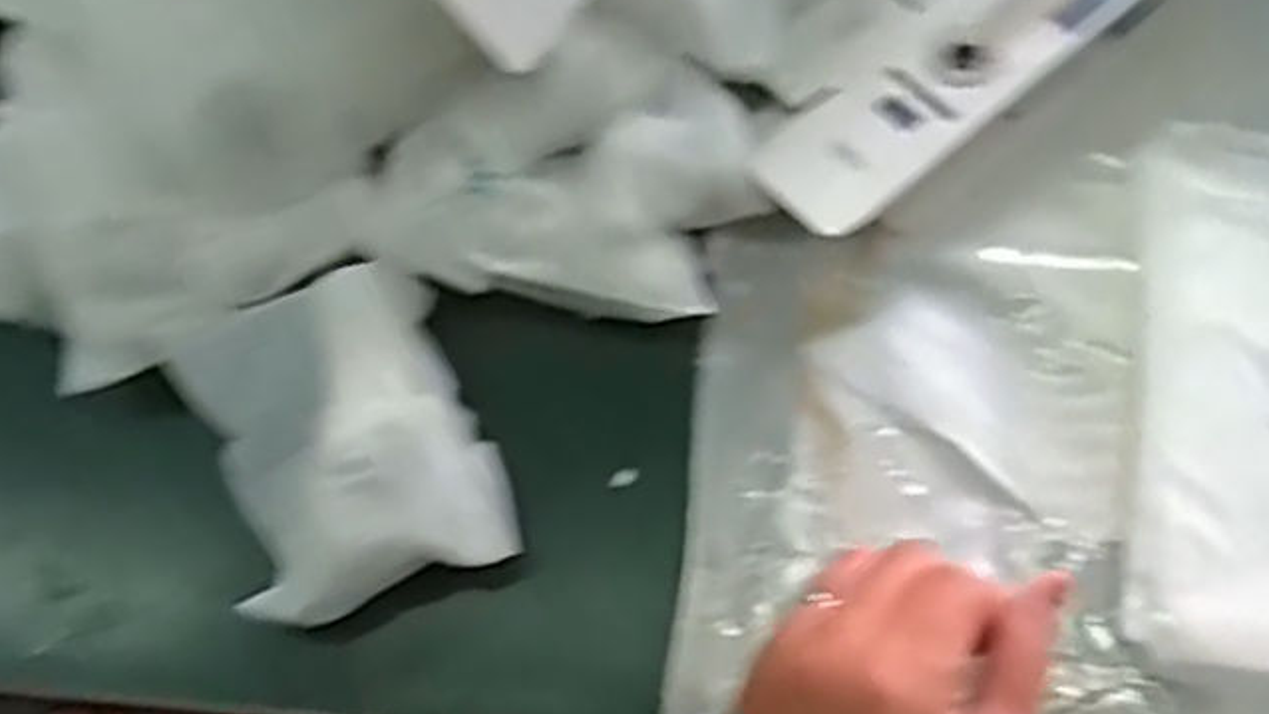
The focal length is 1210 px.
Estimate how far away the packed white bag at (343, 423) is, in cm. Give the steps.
Edge pixels: (283, 294), (389, 588)
True size ≈ 11.2 cm
Apparent size = √((389 − 283)² + (588 − 294)²) = 313 px
Distance = focal length × true size / apparent size = 1210 × 11.2 / 313 = 43.3 cm
